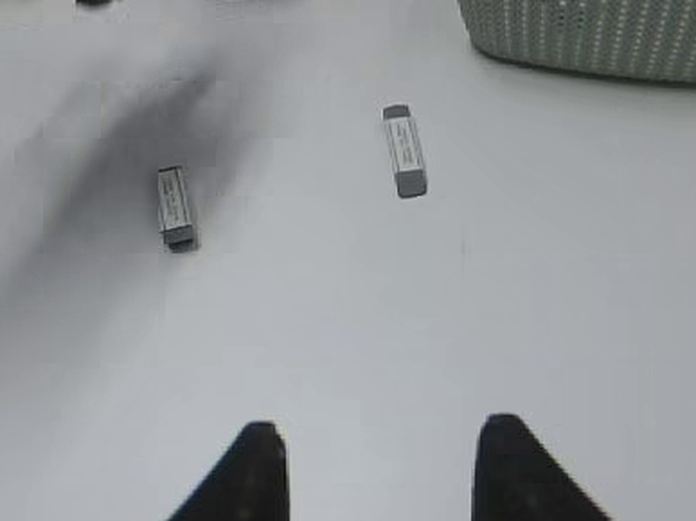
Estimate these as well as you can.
The straight-line distance between the gripper tips and the basket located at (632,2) is 39.8 cm.
